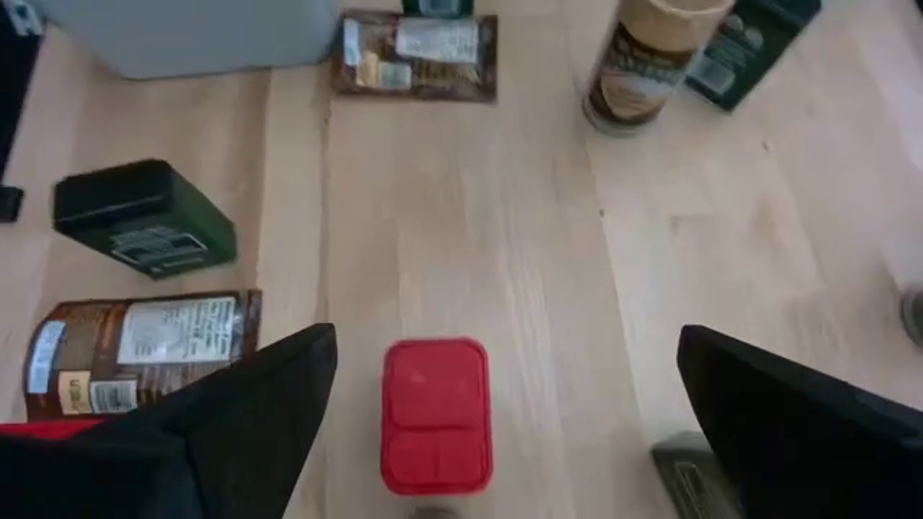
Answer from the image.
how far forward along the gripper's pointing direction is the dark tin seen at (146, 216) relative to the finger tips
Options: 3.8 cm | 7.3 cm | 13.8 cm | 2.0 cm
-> 13.8 cm
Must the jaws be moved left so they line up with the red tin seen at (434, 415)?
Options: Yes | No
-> Yes
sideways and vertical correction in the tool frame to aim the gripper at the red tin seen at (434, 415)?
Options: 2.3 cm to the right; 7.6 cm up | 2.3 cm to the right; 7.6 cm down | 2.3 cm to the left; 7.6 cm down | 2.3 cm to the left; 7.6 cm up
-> 2.3 cm to the left; 7.6 cm down
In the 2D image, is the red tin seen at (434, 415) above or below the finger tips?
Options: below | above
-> below
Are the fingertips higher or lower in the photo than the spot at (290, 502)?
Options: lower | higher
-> higher
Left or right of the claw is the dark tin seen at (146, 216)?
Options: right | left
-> left
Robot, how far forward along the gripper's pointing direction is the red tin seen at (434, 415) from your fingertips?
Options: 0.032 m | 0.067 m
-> 0.067 m
